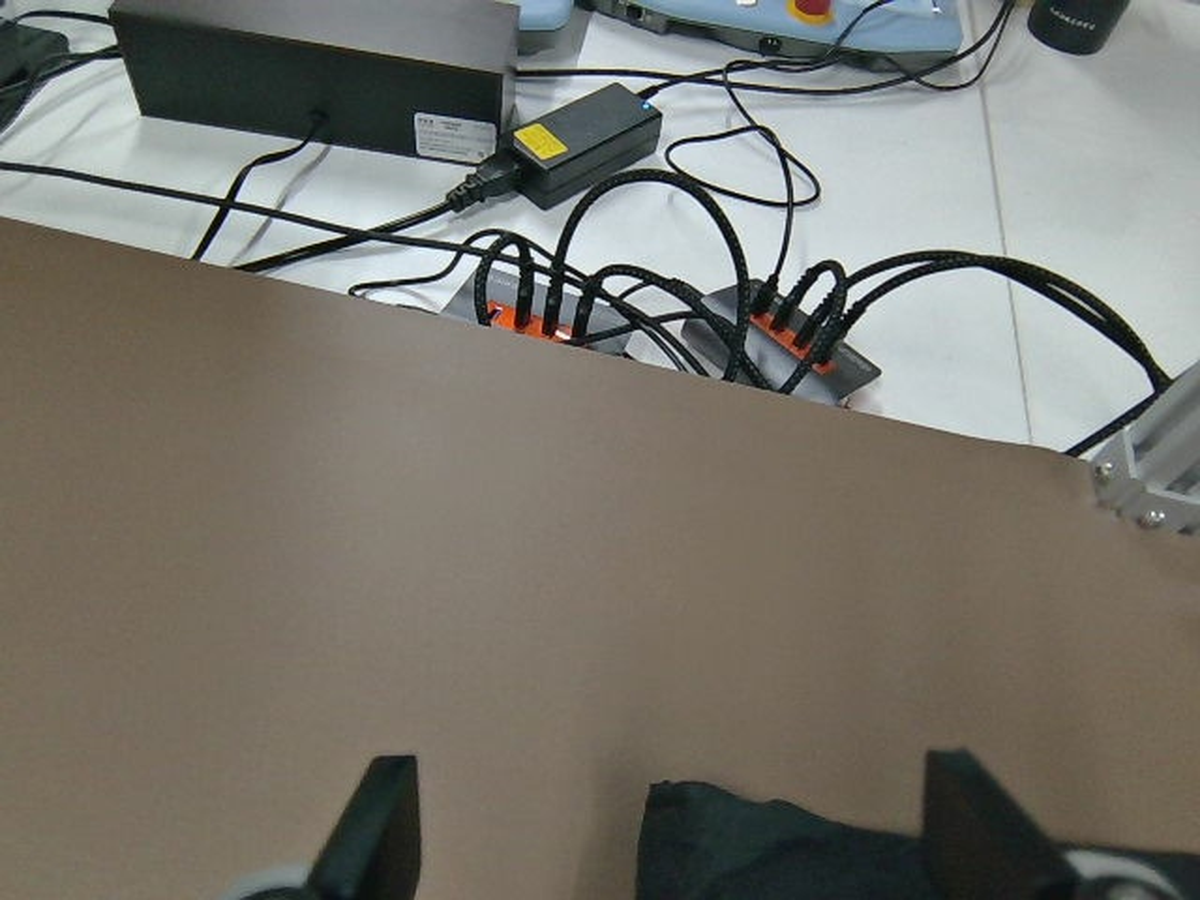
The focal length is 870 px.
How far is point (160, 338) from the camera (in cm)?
35.2
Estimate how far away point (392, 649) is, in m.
0.289
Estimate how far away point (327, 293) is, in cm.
37.6
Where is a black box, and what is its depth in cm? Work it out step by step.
Location: (405, 75)
Opposite edges: (132, 81), (512, 81)
Size in the image = 512 - 132 = 380 px
Actual size ≈ 22.0 cm
Depth = focal length * actual size / size in the image = 870 * 22.0 / 380 = 50.4 cm
